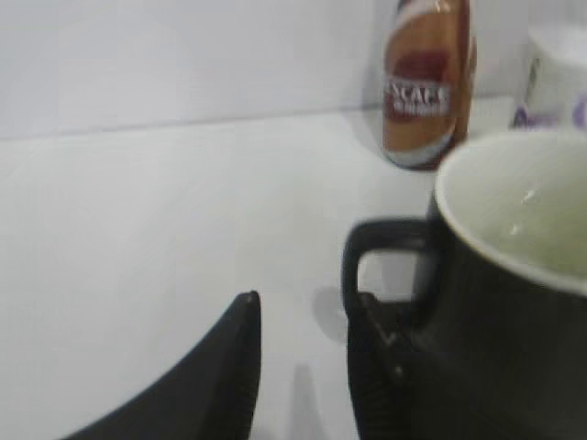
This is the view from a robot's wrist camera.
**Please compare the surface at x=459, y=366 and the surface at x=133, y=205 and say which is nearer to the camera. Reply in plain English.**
It looks like the surface at x=459, y=366 is nearer.

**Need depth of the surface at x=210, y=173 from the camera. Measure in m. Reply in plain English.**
Somewhere near 0.335m.

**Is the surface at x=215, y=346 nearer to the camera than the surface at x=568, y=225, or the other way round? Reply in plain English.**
The surface at x=215, y=346 is nearer.

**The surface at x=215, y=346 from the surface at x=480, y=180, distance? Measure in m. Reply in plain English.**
Estimated: 0.143m.

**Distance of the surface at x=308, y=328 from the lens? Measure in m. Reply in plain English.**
About 0.217m.

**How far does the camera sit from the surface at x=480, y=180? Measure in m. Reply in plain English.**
Around 0.190m.

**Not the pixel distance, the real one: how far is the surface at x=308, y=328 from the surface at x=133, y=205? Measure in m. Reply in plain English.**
Approximately 0.162m.

